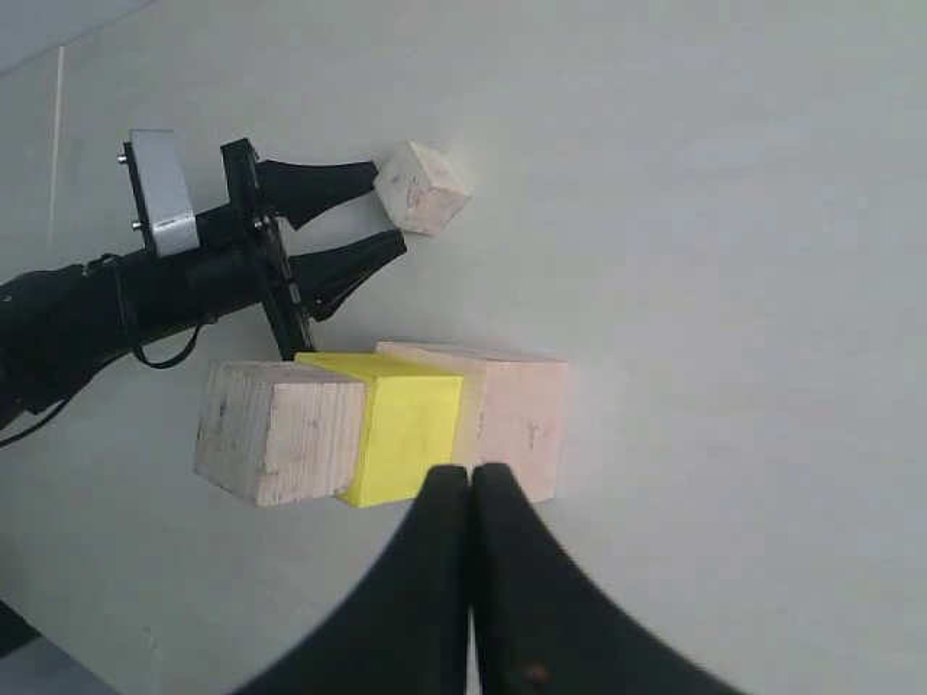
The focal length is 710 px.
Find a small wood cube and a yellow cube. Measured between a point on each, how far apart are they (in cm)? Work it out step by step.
Small wood cube: at (281, 423), depth ≈ 29.8 cm
Yellow cube: at (413, 398), depth ≈ 35.1 cm
Gap in the image plane ≈ 5.1 cm
Depth gap = 35.1 - 29.8 = 5.3 cm
Straight-line distance = sqrt(gap in the image plane^2 + depth gap^2) = sqrt(5.1^2 + 5.3^2) = 7.4 cm
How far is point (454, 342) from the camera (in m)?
0.482
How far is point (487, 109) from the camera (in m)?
0.476
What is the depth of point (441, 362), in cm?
38.4
